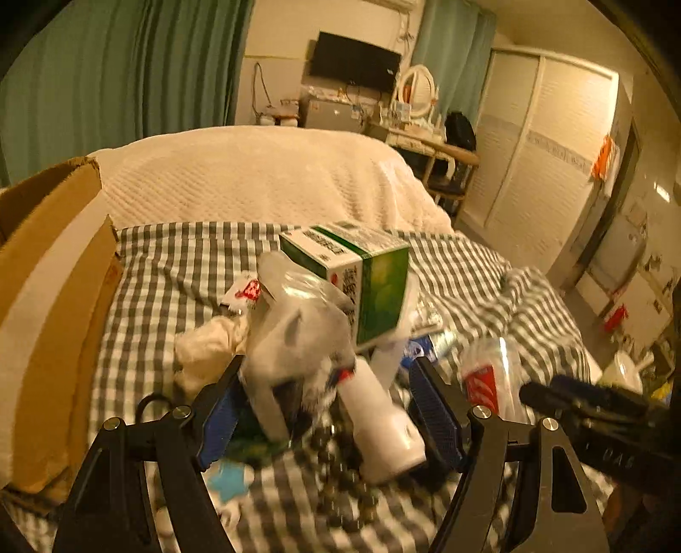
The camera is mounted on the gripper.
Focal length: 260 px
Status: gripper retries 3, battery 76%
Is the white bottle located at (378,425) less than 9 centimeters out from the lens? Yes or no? No
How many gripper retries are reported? The status reports 3 gripper retries.
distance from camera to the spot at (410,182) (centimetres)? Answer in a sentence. I'd estimate 51.0 centimeters.
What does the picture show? A robot gripper reaches over a pile of assorted items on a black-and-white checked cloth in a bedroom, with a cardboard box on the left.
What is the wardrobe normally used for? Storing clothes
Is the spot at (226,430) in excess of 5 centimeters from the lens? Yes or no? Yes
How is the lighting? Dim and warm indoor light
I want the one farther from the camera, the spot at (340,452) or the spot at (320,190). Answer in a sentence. It would be the spot at (320,190).
